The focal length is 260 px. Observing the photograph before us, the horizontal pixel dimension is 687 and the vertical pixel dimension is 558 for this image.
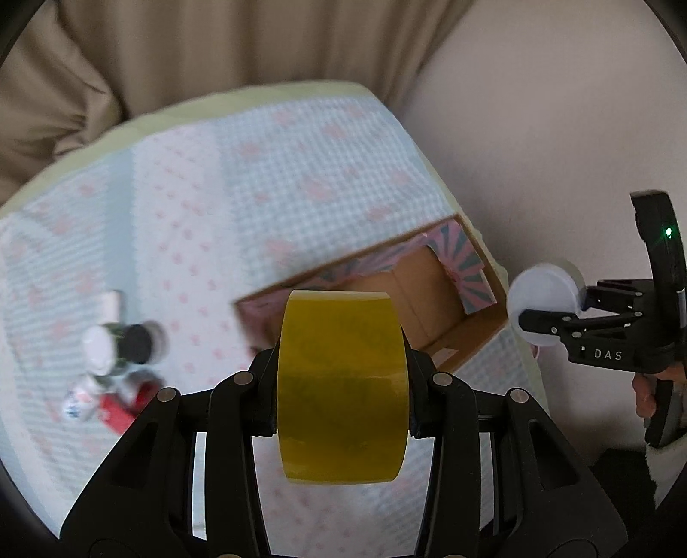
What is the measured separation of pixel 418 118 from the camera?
716mm

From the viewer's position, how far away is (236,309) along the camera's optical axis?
0.24m

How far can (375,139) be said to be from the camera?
0.50 metres

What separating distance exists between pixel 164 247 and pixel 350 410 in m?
0.39

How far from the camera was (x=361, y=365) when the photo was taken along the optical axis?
77 millimetres

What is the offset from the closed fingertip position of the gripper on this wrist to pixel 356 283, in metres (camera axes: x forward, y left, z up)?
(0.247, -0.019, 0.008)

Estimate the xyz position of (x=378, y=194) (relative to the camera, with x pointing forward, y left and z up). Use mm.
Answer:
(450, -60, 123)

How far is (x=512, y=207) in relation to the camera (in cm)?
54.7

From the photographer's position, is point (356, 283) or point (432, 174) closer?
point (356, 283)

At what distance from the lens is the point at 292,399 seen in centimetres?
7.1

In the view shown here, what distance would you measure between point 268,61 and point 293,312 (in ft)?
2.37

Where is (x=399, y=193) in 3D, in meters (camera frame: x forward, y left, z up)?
(0.461, -0.100, 0.129)

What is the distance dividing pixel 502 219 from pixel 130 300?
80.1cm

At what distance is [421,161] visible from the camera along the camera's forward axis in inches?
19.86

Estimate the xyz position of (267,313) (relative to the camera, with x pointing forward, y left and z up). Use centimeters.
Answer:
(30.1, 9.0, -5.8)

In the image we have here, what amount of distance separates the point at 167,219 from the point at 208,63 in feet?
1.37

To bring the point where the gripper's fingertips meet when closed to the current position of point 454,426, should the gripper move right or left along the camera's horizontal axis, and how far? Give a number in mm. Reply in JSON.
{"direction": "right", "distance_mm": 29}

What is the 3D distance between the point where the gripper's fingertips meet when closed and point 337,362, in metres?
0.05

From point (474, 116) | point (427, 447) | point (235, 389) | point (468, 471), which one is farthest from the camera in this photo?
point (474, 116)

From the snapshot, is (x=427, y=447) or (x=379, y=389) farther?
(x=427, y=447)

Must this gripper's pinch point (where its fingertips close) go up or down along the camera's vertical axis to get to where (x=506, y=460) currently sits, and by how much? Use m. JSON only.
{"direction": "down", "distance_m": 0.020}

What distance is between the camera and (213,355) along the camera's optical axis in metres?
0.31

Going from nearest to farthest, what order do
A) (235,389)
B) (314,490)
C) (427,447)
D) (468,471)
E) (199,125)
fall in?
(468,471), (235,389), (314,490), (427,447), (199,125)

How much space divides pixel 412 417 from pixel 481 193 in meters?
0.70

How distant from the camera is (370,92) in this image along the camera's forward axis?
58.1cm

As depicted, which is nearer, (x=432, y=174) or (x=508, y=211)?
(x=432, y=174)

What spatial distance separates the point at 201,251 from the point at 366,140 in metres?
0.37
